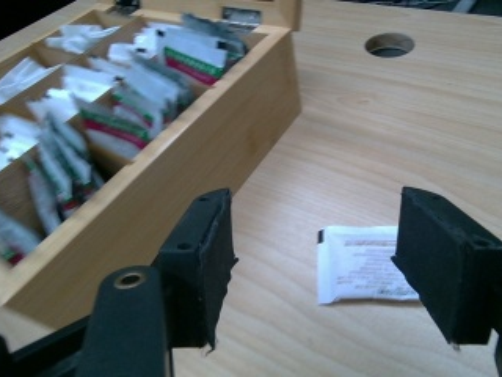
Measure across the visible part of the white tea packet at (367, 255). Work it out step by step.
Real size: about 4.6 cm
Opposite edges: (367, 226), (367, 299)
Size in pixels = 299 - 226 = 73 px
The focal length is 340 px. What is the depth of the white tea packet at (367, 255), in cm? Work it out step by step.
Depth = focal length * real size / size in pixels = 340 * 4.6 / 73 = 21.4 cm
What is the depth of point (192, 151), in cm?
20.2
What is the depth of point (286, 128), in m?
0.291
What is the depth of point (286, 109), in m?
0.282
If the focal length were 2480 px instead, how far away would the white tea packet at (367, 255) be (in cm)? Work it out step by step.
Depth = focal length * real size / size in pixels = 2480 * 4.6 / 73 = 156.3 cm
